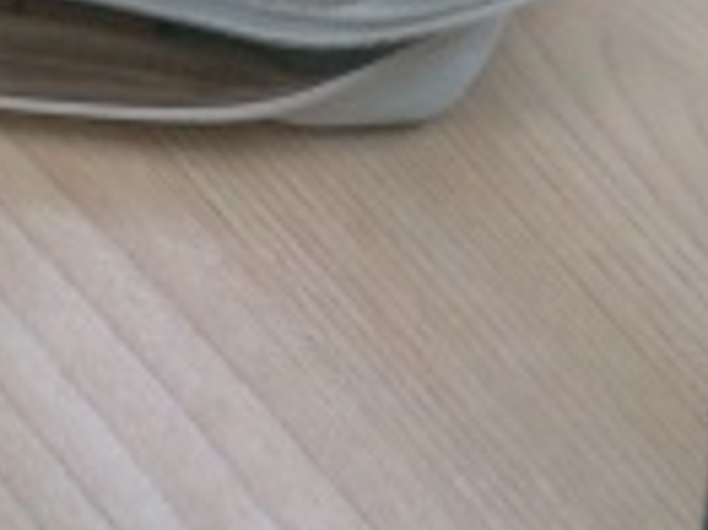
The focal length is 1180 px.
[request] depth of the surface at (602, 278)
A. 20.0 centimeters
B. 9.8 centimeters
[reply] A
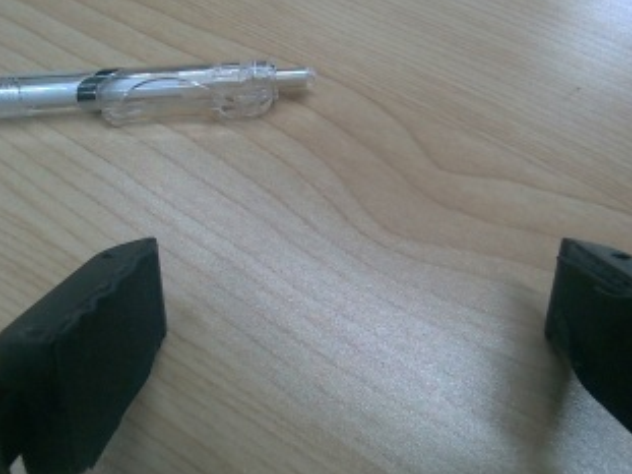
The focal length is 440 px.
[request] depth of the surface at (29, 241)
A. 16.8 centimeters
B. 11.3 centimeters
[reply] B
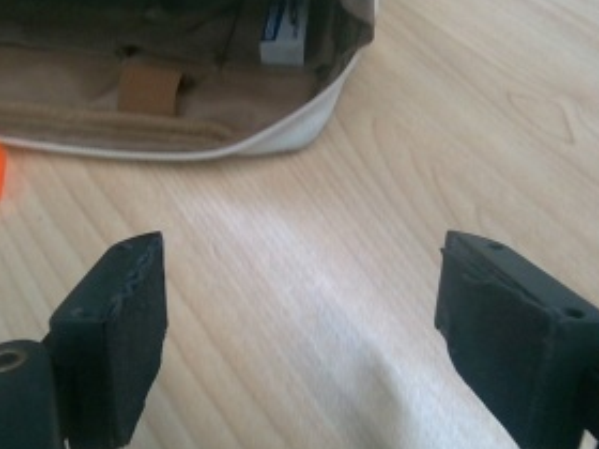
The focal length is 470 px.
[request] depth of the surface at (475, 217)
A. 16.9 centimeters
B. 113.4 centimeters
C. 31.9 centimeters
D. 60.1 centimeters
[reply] A
